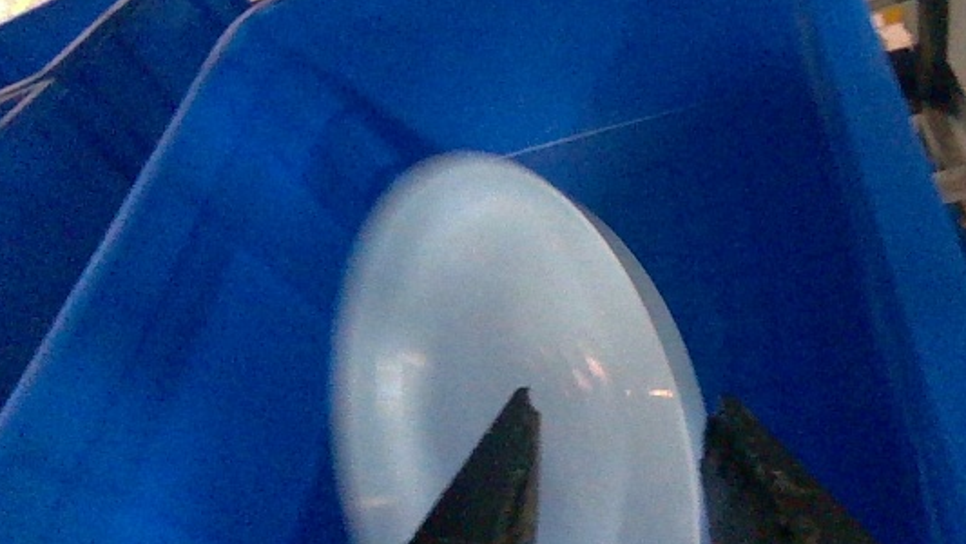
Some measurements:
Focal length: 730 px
What's the camera depth reading for the tray @ x=454, y=378? ~11.2 inches
What side-to-side motion aligns the claw with the tray @ x=454, y=378? 2.0 inches left
